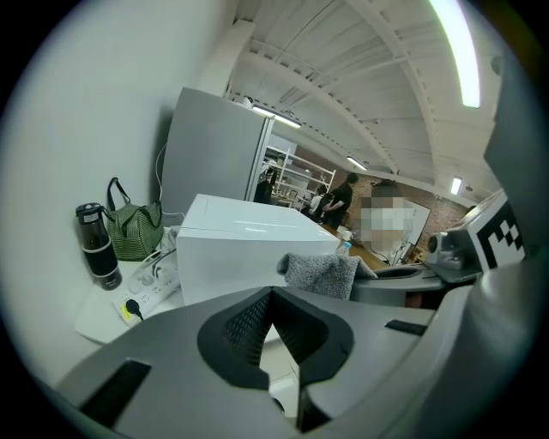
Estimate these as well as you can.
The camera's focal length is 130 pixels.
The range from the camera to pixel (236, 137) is 59.7 cm.
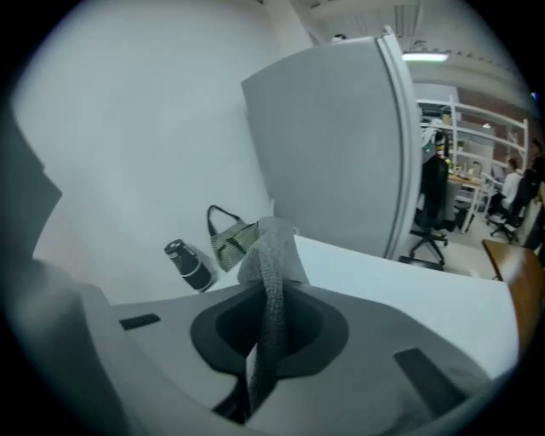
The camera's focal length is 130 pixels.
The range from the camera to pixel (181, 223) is 43.8 cm.
